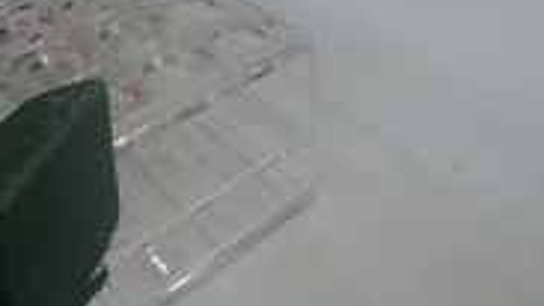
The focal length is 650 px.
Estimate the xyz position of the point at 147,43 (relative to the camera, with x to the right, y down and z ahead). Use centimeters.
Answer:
(-3.7, -3.3, 19.2)

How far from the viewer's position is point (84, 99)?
0.092m

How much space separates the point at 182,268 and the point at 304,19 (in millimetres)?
155

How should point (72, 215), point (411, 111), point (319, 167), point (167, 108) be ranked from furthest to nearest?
point (411, 111) → point (319, 167) → point (167, 108) → point (72, 215)

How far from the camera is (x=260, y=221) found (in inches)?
8.89

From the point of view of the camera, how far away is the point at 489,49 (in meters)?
0.298

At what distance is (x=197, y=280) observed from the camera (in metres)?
0.215

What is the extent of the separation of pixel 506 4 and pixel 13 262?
0.305 meters

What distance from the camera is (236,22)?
19.7 centimetres

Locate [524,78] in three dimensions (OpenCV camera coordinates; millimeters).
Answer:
(112, -33, 281)

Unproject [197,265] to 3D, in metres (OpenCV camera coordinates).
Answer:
(-0.024, 0.037, 0.216)

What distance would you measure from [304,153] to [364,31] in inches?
3.52

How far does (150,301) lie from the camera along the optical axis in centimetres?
20.8

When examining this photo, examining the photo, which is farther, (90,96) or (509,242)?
(509,242)

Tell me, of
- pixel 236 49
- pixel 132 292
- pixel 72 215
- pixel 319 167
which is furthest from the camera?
pixel 319 167

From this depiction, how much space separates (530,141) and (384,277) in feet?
0.295

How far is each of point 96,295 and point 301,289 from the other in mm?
65

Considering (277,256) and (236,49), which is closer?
(236,49)

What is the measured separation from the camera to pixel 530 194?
0.766 feet

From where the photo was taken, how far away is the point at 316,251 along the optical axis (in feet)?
0.725

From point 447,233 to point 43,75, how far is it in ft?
0.462

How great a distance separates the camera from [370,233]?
22.5 cm

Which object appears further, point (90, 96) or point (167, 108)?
point (167, 108)
